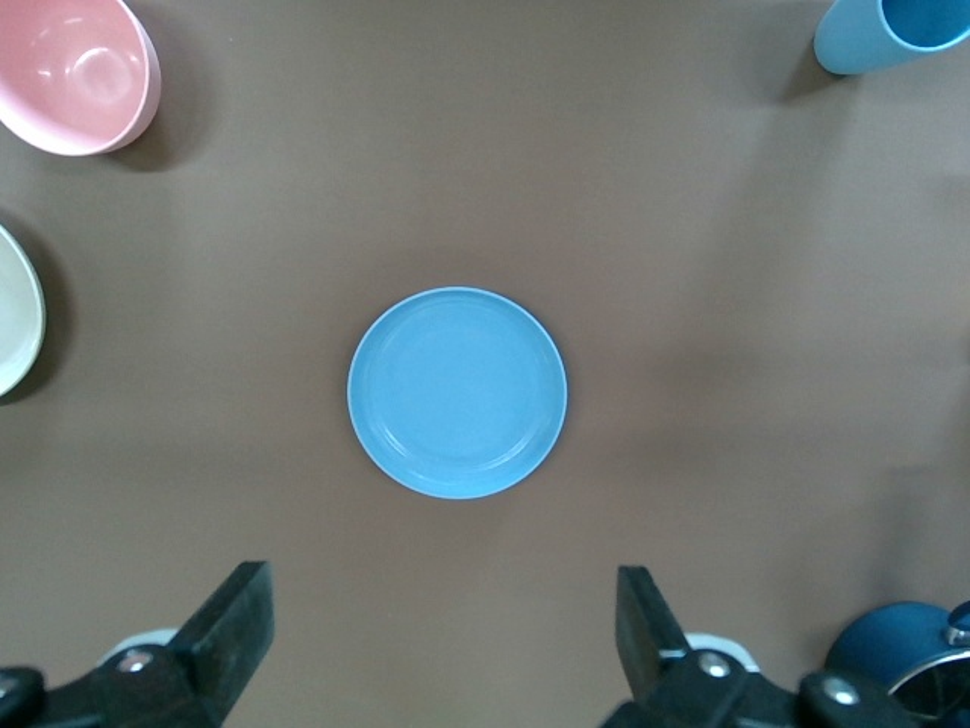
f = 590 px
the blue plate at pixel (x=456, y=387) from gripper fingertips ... 38.7 centimetres
